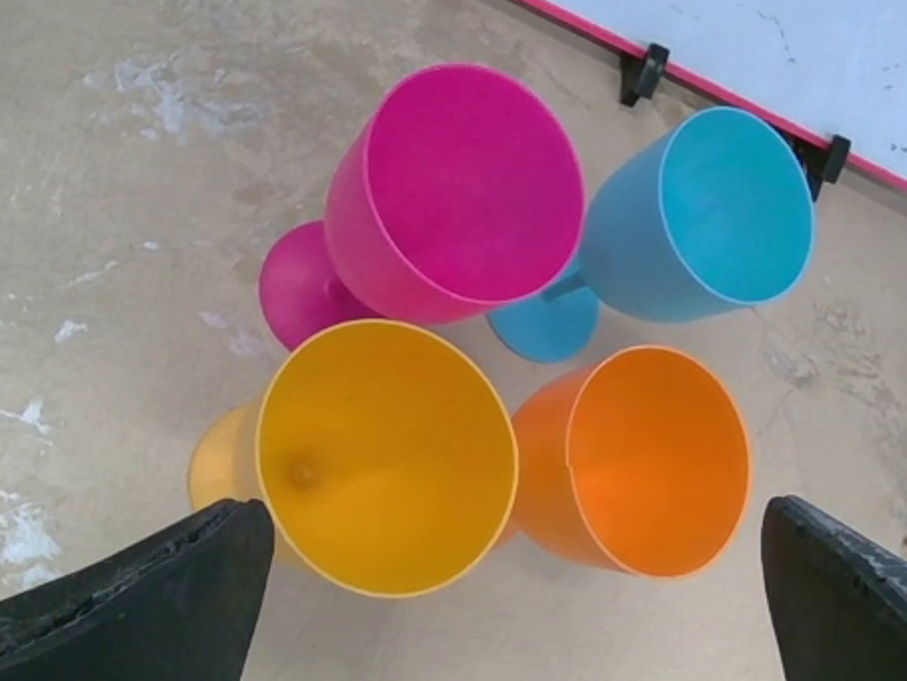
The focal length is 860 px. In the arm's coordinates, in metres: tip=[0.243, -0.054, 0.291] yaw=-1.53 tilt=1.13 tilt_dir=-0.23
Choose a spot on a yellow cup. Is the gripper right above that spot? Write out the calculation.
Yellow cup: pixel (371, 447)
Spot straight below the gripper: (218, 545)
Gap right in the image ≈ 0.040 m
Gap up in the image ≈ 0.037 m
Image right, in the arm's axes = (cos(yaw), sin(yaw)) = (cos(-1.53), sin(-1.53)) = (0.041, -0.999)
Image up, in the arm's axes = (-sin(yaw), cos(yaw)) = (0.999, 0.041)
Move = gap right * image right + gap up * image up = 0.040 * (0.041, -0.999) + 0.037 * (0.999, 0.041) = (0.039, -0.038) m
New position = tip + move = (0.243, -0.054) + (0.039, -0.038) = (0.282, -0.092) m
Length of the move = sqrt(0.039^2 + (-0.038)^2) = 0.054 m
Lined up (within 0.02 m)? 0.054 >= 0.02, so no
